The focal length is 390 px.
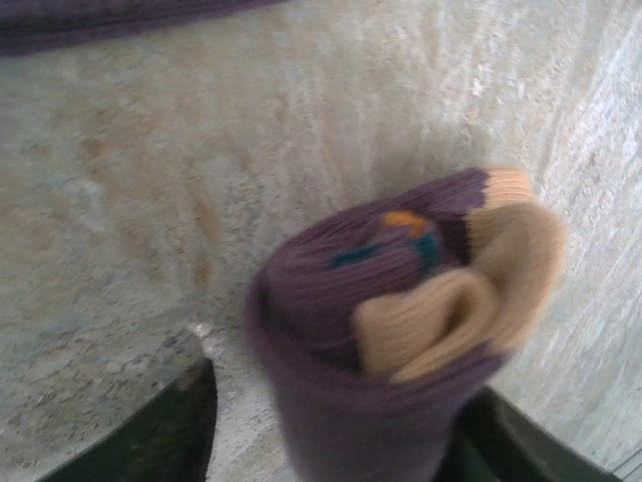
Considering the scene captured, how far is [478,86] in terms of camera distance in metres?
0.123

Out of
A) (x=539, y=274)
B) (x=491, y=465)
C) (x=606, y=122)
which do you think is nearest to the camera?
(x=491, y=465)

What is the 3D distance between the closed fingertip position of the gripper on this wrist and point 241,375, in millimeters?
25

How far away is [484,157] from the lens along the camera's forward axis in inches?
5.28

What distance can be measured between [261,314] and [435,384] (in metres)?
0.043

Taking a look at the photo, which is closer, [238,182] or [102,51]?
[102,51]

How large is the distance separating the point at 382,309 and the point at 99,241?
0.059 meters

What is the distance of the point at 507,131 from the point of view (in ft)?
0.449

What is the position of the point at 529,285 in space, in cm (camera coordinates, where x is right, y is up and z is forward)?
(4.6, -0.9, 8.5)

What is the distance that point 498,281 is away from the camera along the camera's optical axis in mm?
89

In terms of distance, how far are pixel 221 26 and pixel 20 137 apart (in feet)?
0.138

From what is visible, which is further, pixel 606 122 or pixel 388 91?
pixel 606 122

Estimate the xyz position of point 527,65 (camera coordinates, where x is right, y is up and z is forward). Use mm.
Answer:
(71, 60, 133)

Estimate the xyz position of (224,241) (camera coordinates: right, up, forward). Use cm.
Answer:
(-2.2, 0.0, 9.2)

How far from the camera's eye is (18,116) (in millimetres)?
66

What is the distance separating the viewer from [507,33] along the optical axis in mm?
123

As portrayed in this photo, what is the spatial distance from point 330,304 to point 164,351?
0.136 ft

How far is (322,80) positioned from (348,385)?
0.226 ft

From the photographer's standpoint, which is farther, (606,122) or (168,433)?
(606,122)

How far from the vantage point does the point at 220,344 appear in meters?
0.100

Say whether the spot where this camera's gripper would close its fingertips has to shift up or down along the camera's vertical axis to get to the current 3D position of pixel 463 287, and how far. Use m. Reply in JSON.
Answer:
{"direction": "up", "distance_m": 0.023}

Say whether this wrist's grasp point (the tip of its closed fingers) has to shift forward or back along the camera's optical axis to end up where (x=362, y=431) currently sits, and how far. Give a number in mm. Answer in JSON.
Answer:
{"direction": "back", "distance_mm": 18}

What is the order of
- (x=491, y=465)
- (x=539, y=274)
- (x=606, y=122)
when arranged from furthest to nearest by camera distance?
(x=606, y=122)
(x=539, y=274)
(x=491, y=465)

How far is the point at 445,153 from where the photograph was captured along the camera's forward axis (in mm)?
123

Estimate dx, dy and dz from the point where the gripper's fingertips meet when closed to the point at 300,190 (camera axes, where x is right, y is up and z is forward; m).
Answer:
(-0.006, 0.046, 0.004)

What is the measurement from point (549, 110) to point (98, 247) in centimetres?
15.6

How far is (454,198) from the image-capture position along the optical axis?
0.115 m
